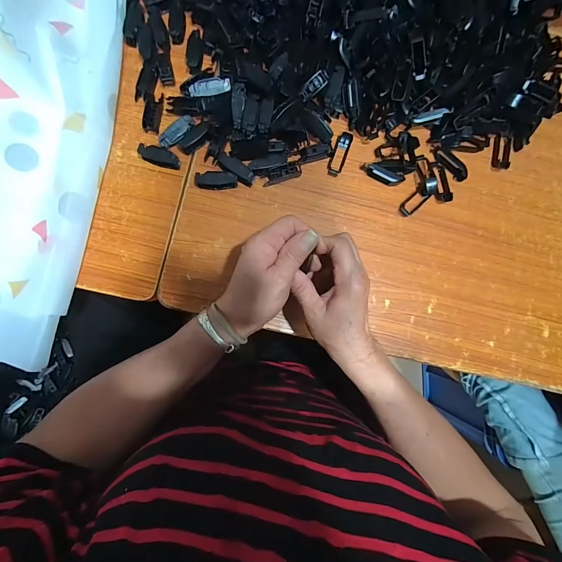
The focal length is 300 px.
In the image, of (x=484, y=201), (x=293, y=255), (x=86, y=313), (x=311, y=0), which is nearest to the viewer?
(x=293, y=255)

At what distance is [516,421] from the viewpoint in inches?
22.04

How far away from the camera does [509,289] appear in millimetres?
391

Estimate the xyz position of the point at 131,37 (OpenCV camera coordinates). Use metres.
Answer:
(-0.185, -0.302, 0.372)

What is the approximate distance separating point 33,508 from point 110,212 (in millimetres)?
287

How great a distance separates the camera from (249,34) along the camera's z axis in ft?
1.18

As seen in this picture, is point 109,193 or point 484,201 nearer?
point 109,193

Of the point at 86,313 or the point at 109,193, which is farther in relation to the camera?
the point at 86,313

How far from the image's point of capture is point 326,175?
1.276 ft

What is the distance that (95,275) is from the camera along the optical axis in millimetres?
353

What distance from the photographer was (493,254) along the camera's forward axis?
1.296ft

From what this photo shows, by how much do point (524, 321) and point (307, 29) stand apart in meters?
0.46

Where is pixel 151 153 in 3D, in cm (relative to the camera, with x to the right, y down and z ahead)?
(-15.6, -15.3, 36.0)

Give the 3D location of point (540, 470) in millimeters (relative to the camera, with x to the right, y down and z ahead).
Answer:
(466, 340, 540)

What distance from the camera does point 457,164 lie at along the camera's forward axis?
39.1cm

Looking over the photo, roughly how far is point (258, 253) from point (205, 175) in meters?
0.15

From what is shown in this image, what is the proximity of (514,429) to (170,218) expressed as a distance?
2.294 ft

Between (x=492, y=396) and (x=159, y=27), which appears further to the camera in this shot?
(x=492, y=396)

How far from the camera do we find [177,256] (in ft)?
1.19

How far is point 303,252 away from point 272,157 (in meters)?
0.16

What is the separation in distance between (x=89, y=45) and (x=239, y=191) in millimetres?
249

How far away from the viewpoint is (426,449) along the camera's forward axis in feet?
0.98

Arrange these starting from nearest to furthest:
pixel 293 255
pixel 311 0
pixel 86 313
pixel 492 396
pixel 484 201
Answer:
pixel 293 255
pixel 311 0
pixel 484 201
pixel 86 313
pixel 492 396
